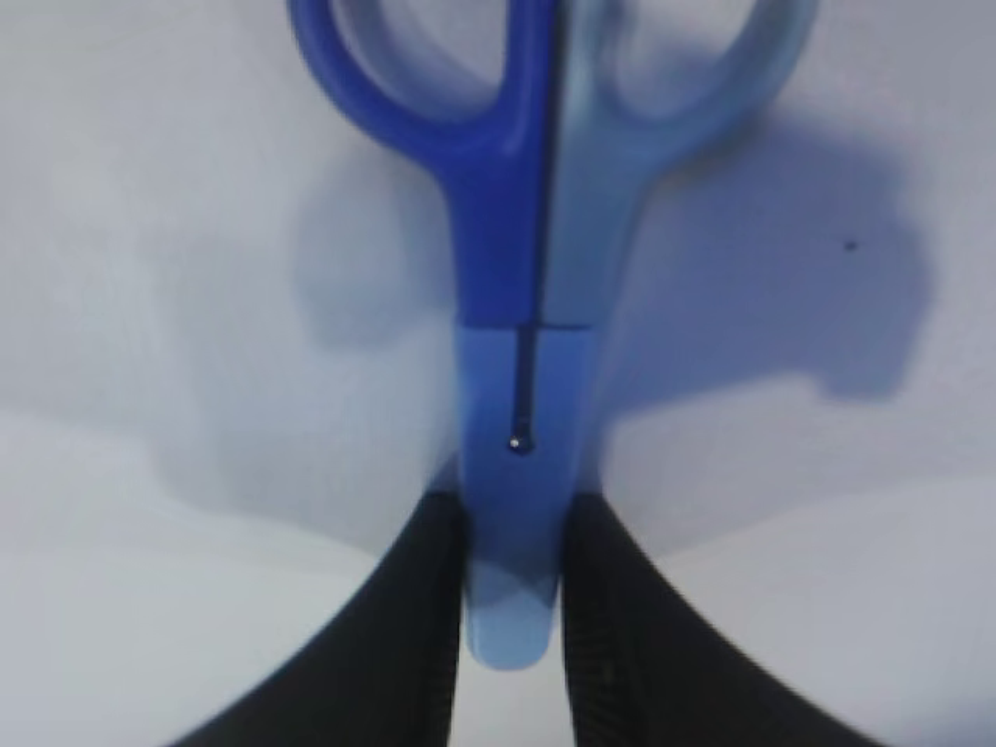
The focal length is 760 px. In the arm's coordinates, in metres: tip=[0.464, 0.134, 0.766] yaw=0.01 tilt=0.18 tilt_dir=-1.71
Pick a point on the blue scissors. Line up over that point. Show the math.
Blue scissors: at (537, 234)
Spot straight below the gripper: (514, 549)
Offset right in the picture: about 0.003 m
Offset up in the picture: about 0.054 m
Picture right, in the arm's axes = (cos(yaw), sin(yaw)) = (cos(0.01), sin(0.01)) = (1.000, 0.010)
Picture up, in the arm's axes = (-sin(yaw), cos(yaw)) = (-0.010, 1.000)
Move = offset right * picture right + offset up * picture up = 0.003 * (1.000, 0.010) + 0.054 * (-0.010, 1.000) = (0.002, 0.054) m
Goal = tip + move = (0.464, 0.134) + (0.002, 0.054) = (0.466, 0.188) m
Length of the move = sqrt(0.002^2 + 0.054^2) = 0.054 m
Already lined up (within 0.02 m)? 0.054 >= 0.02, so no
